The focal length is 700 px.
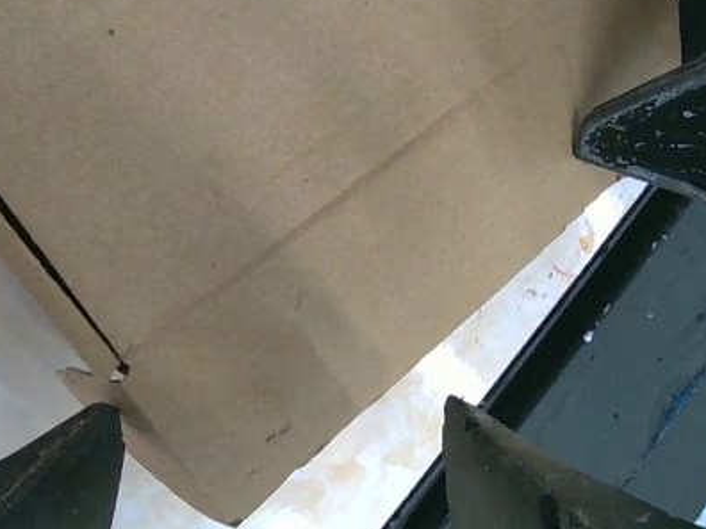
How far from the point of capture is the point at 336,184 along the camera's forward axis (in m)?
0.149

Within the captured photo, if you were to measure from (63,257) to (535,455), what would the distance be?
87 mm

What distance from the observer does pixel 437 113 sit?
16.2 centimetres

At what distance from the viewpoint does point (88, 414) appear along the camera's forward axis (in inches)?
5.07

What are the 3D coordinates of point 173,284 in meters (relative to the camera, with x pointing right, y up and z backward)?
(-0.035, -0.004, -0.132)

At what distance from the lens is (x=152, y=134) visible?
12.7 cm

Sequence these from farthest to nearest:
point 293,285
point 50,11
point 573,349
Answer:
point 573,349 > point 293,285 > point 50,11

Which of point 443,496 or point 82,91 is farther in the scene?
point 443,496

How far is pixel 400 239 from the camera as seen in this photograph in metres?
0.161

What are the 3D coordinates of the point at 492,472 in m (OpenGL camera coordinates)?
(0.022, -0.034, -0.113)

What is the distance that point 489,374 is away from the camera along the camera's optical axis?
0.251m

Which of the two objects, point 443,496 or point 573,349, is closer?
point 443,496

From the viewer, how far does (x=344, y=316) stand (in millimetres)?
156

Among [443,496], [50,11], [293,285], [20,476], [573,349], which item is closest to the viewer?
[20,476]

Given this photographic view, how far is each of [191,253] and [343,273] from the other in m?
0.035

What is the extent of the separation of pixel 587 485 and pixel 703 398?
0.239 meters

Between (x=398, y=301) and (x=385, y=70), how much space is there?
0.167 ft

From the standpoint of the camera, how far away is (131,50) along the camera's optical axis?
0.123m

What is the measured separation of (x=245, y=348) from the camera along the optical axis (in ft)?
0.468

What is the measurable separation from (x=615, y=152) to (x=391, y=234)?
66 mm

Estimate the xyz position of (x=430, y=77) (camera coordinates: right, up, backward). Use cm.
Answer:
(1.6, 4.1, -16.0)

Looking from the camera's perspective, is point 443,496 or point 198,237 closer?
point 198,237

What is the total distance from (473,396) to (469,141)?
0.361 ft
